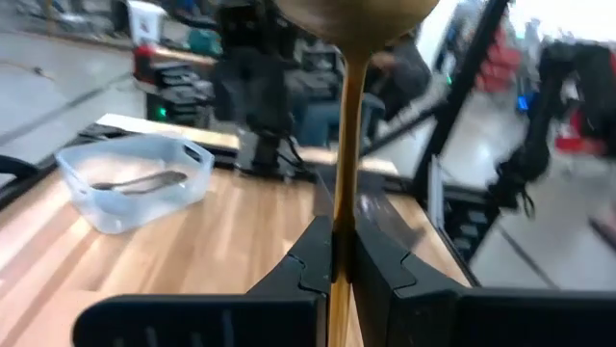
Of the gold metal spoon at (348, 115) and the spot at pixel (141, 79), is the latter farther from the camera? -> yes
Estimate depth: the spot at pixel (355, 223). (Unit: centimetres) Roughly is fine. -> 10cm
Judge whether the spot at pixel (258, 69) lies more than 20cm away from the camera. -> yes
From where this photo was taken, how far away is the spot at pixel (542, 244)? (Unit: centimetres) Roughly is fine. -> 241cm
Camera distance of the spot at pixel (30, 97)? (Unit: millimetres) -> 2689mm
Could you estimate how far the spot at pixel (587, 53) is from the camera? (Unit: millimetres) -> 630mm
